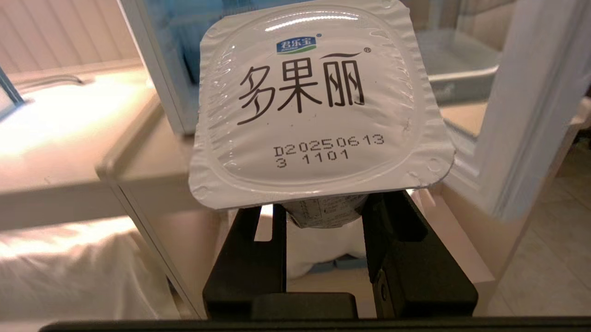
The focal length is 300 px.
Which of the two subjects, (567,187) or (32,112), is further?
(567,187)

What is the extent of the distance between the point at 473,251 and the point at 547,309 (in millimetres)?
545

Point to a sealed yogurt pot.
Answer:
(319, 101)

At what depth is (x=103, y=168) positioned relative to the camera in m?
0.517

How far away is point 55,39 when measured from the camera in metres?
1.018

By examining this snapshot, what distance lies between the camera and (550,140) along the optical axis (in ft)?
0.914

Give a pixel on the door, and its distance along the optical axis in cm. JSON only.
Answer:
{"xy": [531, 91], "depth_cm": 25.4}

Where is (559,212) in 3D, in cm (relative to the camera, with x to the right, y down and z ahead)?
(127.7, 22.1, 145.0)

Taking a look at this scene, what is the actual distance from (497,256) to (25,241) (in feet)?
4.322

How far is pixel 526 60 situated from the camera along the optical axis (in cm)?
25.2

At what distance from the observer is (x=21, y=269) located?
834 mm

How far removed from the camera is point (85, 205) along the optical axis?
22.20 inches

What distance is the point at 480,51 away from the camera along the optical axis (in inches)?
27.60

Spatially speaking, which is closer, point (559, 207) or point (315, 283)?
point (315, 283)

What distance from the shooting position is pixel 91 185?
0.534 meters

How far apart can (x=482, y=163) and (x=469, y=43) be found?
0.563 meters

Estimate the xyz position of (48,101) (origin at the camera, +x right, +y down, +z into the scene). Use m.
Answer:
(-0.746, -0.198, 0.899)

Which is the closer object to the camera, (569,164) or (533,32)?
(533,32)

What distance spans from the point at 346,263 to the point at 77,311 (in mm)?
780
